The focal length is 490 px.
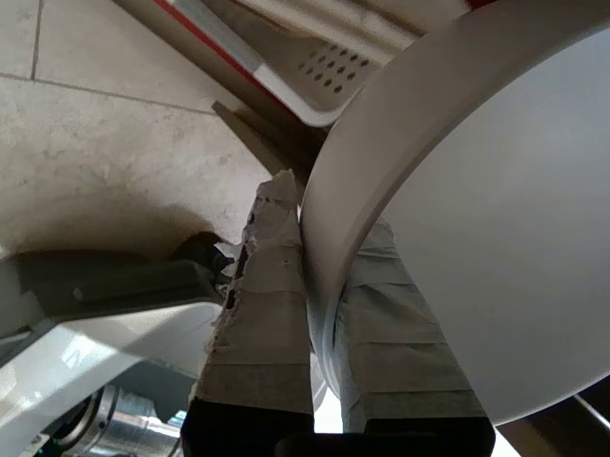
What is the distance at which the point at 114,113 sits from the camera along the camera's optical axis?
1.986 ft

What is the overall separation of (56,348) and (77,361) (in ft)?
0.083

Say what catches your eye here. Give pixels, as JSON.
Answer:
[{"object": "white bowl", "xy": [548, 207]}]

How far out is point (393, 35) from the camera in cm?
26.1

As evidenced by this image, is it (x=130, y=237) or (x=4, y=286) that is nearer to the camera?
(x=4, y=286)

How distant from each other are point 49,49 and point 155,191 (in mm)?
227

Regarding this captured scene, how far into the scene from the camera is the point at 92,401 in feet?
1.919

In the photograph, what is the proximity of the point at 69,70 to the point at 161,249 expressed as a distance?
29.0cm

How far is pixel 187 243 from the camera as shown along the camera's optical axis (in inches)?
28.65

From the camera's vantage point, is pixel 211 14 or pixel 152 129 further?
pixel 152 129

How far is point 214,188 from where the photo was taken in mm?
731

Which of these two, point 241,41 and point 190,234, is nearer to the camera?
point 241,41

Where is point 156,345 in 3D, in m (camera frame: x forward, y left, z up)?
(0.510, 0.156, -0.123)

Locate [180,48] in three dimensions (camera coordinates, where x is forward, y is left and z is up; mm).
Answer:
(493, 127, 185)

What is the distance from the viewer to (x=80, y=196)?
0.637 m

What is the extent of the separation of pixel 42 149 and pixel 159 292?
0.252m

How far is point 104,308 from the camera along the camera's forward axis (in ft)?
1.569

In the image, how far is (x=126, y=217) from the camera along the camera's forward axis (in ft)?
2.247
